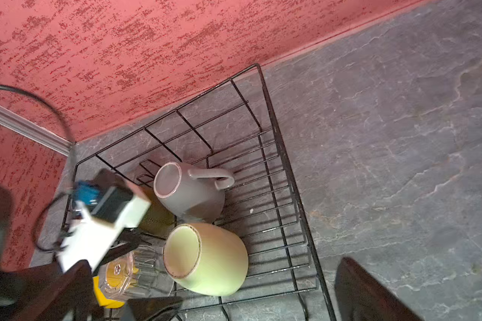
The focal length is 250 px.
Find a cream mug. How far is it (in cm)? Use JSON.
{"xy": [209, 258], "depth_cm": 29.8}
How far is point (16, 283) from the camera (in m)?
0.193
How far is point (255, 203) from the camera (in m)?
0.423
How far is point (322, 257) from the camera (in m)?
0.338
